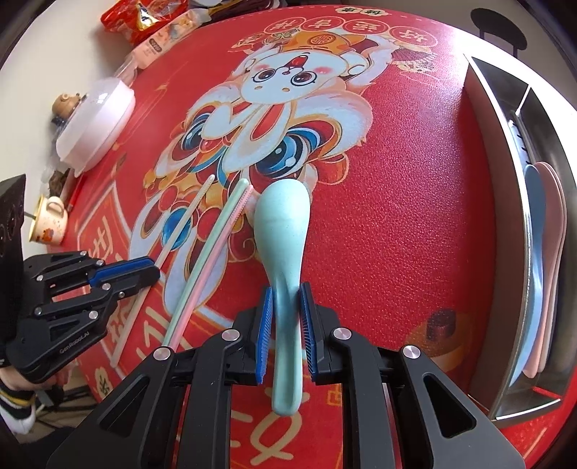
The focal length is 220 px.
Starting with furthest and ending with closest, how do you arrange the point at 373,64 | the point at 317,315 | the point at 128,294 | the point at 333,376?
1. the point at 373,64
2. the point at 128,294
3. the point at 317,315
4. the point at 333,376

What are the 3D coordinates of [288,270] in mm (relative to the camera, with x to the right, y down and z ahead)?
(2, 17, 120)

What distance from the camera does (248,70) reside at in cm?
22.0

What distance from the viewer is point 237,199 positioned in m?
0.16

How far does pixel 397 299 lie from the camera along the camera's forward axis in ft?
0.37

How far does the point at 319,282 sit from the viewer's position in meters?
0.13

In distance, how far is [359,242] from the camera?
0.13 metres

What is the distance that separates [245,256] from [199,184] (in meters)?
0.08

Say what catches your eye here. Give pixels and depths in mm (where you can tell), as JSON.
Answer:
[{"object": "white lidded dish", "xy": [95, 125]}, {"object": "steel divided organizer tray", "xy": [505, 151]}, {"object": "mug", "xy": [49, 225]}, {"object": "pink spoon", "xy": [554, 253]}, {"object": "blue spoon", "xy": [533, 259]}, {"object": "pale green spoon", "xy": [283, 223], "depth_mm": 123}]

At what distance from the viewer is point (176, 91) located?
0.876 ft

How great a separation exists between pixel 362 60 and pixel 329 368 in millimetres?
271

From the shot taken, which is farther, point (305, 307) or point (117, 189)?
point (117, 189)

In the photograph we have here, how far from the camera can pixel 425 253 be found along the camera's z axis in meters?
0.11

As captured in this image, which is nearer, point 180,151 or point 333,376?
point 333,376

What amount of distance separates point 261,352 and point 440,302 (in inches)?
4.05

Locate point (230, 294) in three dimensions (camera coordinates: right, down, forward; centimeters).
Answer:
(-3.6, 3.6, 14.3)

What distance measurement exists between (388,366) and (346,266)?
6.8 cm

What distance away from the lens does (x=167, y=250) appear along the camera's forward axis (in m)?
0.17
